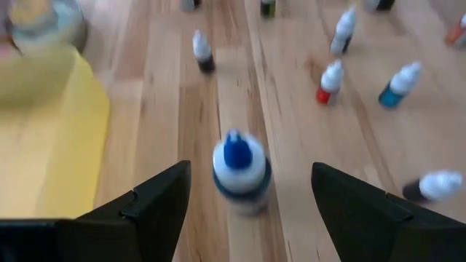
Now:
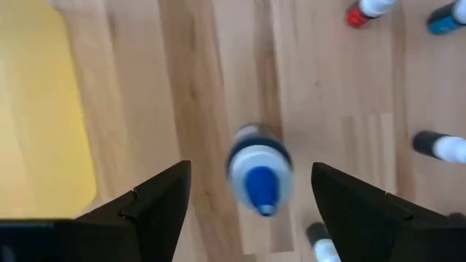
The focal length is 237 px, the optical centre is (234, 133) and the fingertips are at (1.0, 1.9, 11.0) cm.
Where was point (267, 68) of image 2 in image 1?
[258, 133]
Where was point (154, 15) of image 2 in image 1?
[175, 100]
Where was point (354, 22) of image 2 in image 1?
[321, 98]
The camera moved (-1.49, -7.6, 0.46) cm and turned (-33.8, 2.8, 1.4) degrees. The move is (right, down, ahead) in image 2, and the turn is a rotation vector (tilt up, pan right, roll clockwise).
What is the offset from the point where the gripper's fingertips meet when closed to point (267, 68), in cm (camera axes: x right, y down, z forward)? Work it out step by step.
In image 1: (258, 133)
Lens distortion: small
Corrected for the turn = (258, 133) rotated by (33.8, -2.8, -1.4) degrees = (248, -26)
Disparity in y = -26 - 68 = -94 px
Pixels from centre = -26 - 133 = -159 px
Depth = (focal length * move down - pixels from centre * move ahead) / disparity = (237 * (-7.6) - (-159) * 0.46) / (-94) = (-1801.2 - (-73.14)) / (-94) = -1728.06 / (-94) = 18.4 cm
Right of the camera = (x - centre x) * depth / focal length = (267 - 234) * 18.4 / 237 = 2.6 cm
Down from the camera = (y - centre y) * depth / focal length = (68 - 133) * 18.4 / 237 = -5.0 cm
Offset = (right, down, depth) - fingertips = (2.6, -5.0, 18.4) - (1.0, 1.9, 11.0) = (1.6, -6.9, 7.4) cm
Between the fingers? no
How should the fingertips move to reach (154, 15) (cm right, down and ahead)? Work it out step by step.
In image 1: (175, 100)
Lens distortion: small
Corrected for the turn = (175, 100) rotated by (33.8, -2.8, -1.4) degrees = (137, -78)
Disparity in y = -78 - 15 = -93 px
Pixels from centre = -78 - 133 = -211 px
Depth = (focal length * move down - pixels from centre * move ahead) / disparity = (237 * (-7.6) - (-211) * 0.46) / (-93) = (-1801.2 - (-97.06)) / (-93) = -1704.14 / (-93) = 18.3 cm
Right of the camera: about -6.3 cm
Down from the camera: about -9.2 cm
Offset = (right, down, depth) - fingertips = (-6.3, -9.2, 18.3) - (1.0, 1.9, 11.0) = (-7.3, -11.1, 7.3) cm
Between the fingers? no
